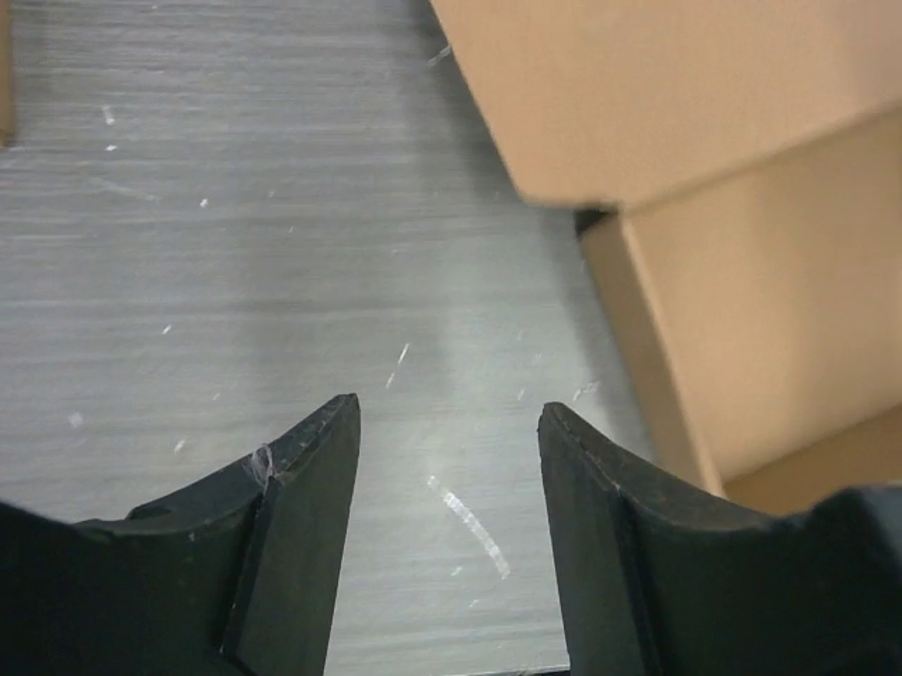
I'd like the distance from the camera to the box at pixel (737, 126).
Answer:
27.5 cm
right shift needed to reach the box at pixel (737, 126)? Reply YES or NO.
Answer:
YES
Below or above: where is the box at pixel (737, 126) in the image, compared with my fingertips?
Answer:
above
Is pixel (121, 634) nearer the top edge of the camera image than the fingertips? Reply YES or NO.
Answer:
NO
